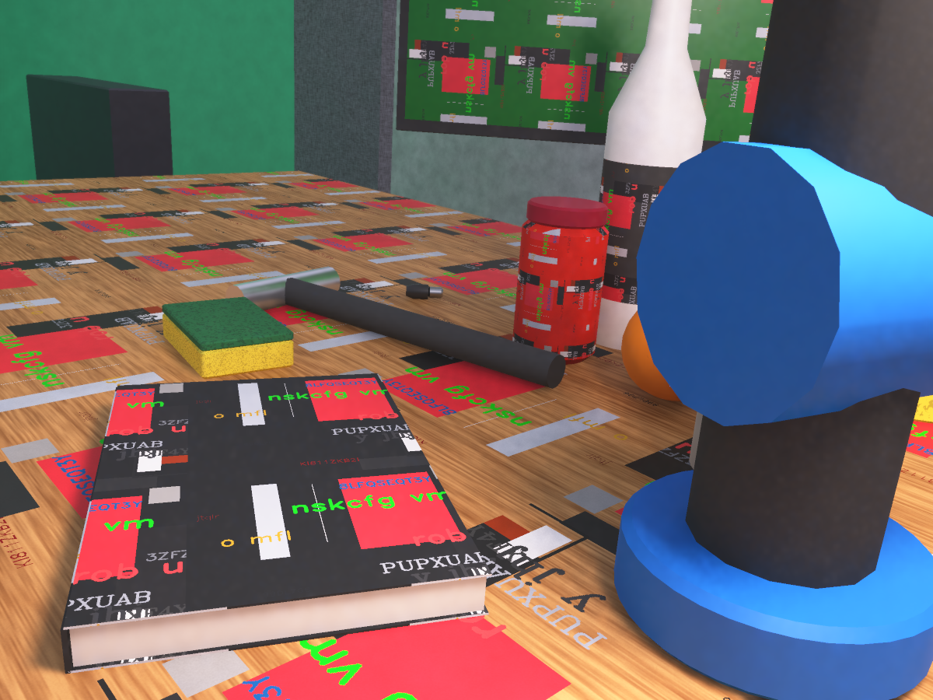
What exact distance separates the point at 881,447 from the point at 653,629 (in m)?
0.11

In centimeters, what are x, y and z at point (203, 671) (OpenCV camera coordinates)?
(-9.5, 11.7, 30.3)

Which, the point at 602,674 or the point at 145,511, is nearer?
the point at 602,674

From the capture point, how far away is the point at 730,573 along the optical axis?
322 mm

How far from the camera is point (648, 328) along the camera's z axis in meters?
0.33

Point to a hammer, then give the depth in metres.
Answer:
[402, 324], 0.656 metres

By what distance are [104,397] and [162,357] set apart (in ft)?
0.26

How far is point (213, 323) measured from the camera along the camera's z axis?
60.2 centimetres

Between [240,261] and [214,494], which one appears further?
[240,261]

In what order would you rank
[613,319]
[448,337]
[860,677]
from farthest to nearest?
[613,319], [448,337], [860,677]

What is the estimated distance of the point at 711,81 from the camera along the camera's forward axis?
81.7cm

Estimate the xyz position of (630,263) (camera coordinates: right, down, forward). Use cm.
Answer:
(13.1, -6.9, 66.6)

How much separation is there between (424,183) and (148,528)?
12.327ft

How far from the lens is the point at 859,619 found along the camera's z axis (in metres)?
0.30

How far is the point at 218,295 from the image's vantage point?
0.77 m

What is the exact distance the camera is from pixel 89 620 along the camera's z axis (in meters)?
0.30

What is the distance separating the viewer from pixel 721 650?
306mm

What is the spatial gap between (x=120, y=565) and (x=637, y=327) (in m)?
0.36

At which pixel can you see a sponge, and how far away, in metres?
(227, 337), 0.576 metres
